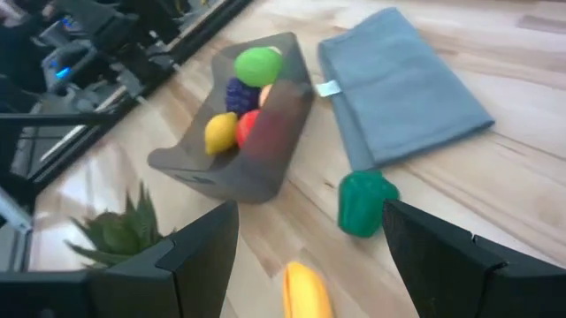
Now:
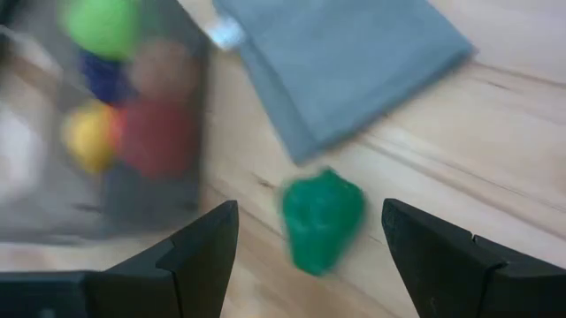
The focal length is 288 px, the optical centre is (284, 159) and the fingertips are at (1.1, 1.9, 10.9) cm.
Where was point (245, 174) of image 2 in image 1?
[316, 176]
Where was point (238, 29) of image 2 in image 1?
[336, 86]
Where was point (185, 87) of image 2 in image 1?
[294, 112]
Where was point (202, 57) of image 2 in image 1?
[308, 100]
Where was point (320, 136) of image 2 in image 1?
[377, 158]
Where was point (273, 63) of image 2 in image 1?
[356, 109]
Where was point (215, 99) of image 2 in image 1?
[309, 127]
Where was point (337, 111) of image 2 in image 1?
[392, 144]
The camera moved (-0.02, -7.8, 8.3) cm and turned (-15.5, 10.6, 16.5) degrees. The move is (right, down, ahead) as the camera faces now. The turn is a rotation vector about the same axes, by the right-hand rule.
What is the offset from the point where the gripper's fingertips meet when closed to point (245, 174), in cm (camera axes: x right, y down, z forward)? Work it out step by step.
In image 1: (316, 176)
Lens distortion: small
Without the rotation = (316, 176) rotated by (15.5, -10.6, -16.5) degrees = (255, 96)
Shift in y = 96 - 174 = -78 px
Pixels from centre = 96 - 159 = -63 px
Depth = (focal length × move down - pixels from centre × move ahead) / shift = (288 × (-7.8) - (-63) × 8.3) / (-78) = (-2246.4 - (-522.9)) / (-78) = -1723.5 / (-78) = 22.1 cm
Right of the camera = (x - centre x) × depth / focal length = (245 - 284) × 22.1 / 288 = -3.0 cm
Down from the camera = (y - centre y) × depth / focal length = (174 - 159) × 22.1 / 288 = 1.2 cm
From the fingertips = (right, down, depth) - fingertips = (-3.0, 1.2, 22.1) - (1.1, 1.9, 10.9) = (-4.1, -0.7, 11.2) cm
Would closing now pinch that exact spot? no
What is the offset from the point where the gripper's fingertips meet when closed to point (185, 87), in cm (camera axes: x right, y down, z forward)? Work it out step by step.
In image 1: (294, 112)
Lens distortion: small
Without the rotation = (294, 112) rotated by (15.5, -10.6, -16.5) degrees = (212, 33)
Shift in y = 33 - 87 = -54 px
Pixels from centre = 33 - 159 = -126 px
Depth = (focal length × move down - pixels from centre × move ahead) / shift = (288 × (-7.8) - (-126) × 8.3) / (-54) = (-2246.4 - (-1045.8)) / (-54) = -1200.6 / (-54) = 22.2 cm
Right of the camera ≈ -7.7 cm
Down from the camera ≈ -5.7 cm
From the fingertips = (right, down, depth) - fingertips = (-7.7, -5.7, 22.2) - (1.1, 1.9, 10.9) = (-8.8, -7.6, 11.3) cm
Would closing now pinch that exact spot? no
